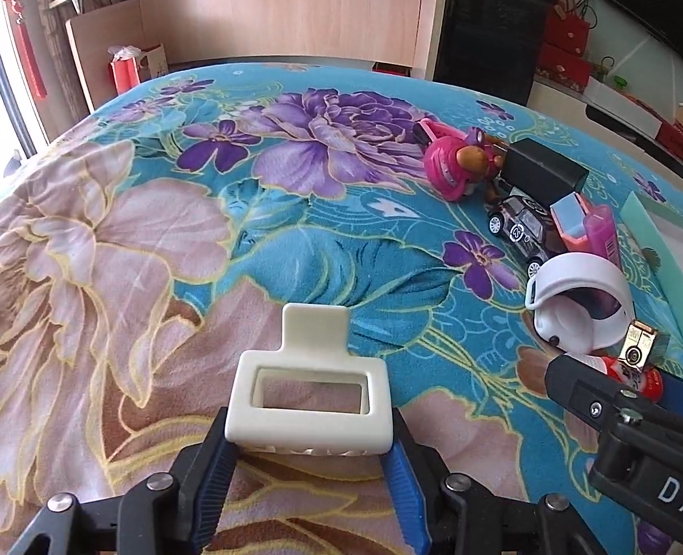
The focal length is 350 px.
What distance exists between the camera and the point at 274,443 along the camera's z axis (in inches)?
3.70

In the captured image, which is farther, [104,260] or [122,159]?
[122,159]

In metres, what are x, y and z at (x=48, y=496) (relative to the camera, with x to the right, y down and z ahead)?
(-0.117, 0.084, 0.081)

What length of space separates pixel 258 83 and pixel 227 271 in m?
0.301

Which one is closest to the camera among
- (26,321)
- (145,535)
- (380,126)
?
(145,535)

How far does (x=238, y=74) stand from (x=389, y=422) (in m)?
0.438

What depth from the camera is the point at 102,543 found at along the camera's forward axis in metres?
0.048

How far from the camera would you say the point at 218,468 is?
7.9 centimetres

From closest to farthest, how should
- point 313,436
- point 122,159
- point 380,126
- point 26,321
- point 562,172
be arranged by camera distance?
point 313,436 → point 26,321 → point 562,172 → point 122,159 → point 380,126

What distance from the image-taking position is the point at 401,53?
1.198 meters

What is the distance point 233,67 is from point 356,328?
1.429 feet

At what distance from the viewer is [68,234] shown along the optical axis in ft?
0.561

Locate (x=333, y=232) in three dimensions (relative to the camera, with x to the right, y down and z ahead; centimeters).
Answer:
(-0.4, -2.4, 18.4)

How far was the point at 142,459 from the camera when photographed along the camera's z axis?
0.328 ft

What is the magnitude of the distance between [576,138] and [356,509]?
480 millimetres

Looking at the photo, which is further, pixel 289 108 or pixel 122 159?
pixel 289 108

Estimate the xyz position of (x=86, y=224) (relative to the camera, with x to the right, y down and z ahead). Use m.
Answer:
(-0.160, -0.040, 0.178)

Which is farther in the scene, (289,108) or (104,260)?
(289,108)

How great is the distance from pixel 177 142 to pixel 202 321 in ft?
0.558

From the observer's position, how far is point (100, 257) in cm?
16.1

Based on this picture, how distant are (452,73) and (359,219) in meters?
1.218

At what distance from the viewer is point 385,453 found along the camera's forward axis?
0.324 feet

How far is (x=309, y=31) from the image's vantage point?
1162mm
